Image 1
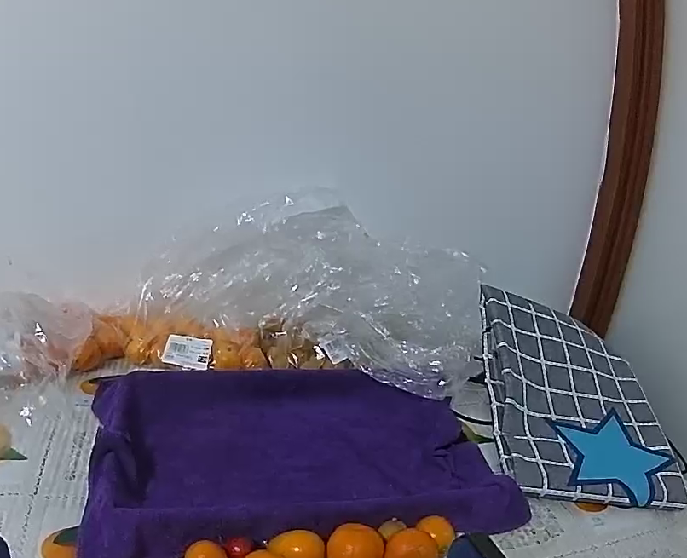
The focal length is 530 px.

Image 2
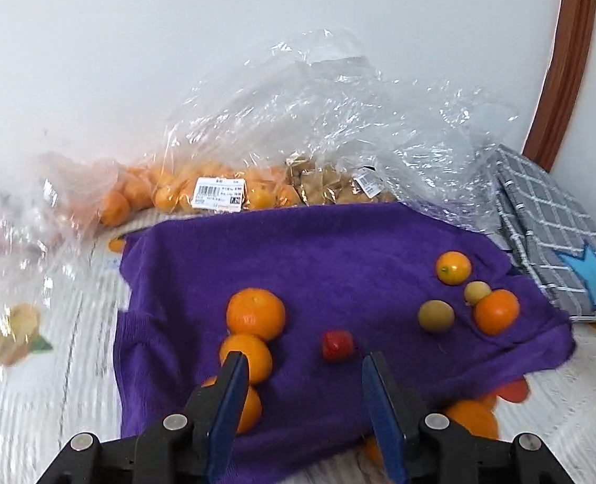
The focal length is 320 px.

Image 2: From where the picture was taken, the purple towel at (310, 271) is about 11 inches away.
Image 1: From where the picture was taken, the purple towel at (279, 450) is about 19 inches away.
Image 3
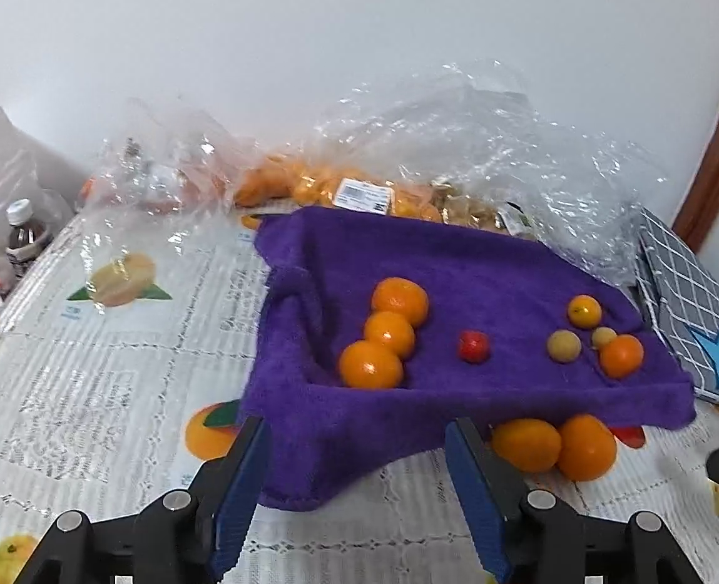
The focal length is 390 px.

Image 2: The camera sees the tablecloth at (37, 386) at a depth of 6 inches.
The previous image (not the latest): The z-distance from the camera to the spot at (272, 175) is 15 inches.
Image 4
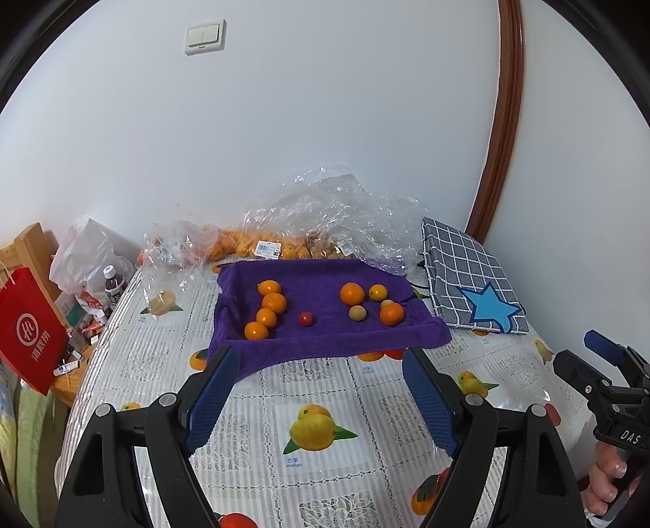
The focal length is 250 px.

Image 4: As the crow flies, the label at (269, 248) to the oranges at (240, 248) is 3 inches.
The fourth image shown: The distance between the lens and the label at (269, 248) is 22 inches.
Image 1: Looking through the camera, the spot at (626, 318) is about 31 inches away.
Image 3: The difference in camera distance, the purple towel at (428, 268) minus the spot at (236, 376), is 5 inches.
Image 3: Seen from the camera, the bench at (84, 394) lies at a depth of 7 inches.
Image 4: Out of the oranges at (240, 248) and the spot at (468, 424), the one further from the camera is the oranges at (240, 248).
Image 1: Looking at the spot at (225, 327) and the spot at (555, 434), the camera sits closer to the spot at (555, 434).
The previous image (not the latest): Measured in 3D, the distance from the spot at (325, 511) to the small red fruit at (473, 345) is 6 inches.
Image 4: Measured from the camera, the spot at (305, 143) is 21 inches away.
